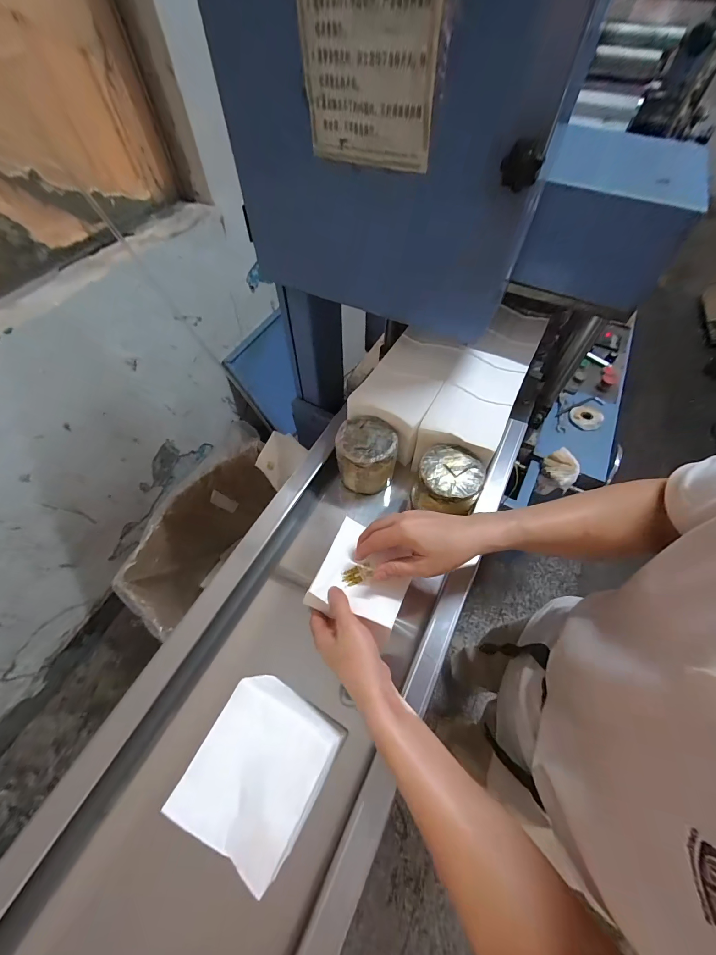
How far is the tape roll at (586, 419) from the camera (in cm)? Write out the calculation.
Edges: (568, 417), (604, 417)
Actual size ≈ 9.2 cm
Size in the image = 604 - 568 = 36 px
Focal length ≈ 340 px
Distance = focal length * actual size / size in the image = 340 * 9.2 / 36 = 86.9 cm
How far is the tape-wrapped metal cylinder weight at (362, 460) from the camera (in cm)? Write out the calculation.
Edges: (366, 416), (366, 495)
Actual size ≈ 13.0 cm
Size in the image = 495 - 416 = 79 px
Distance = focal length * actual size / size in the image = 340 * 13.0 / 79 = 55.9 cm
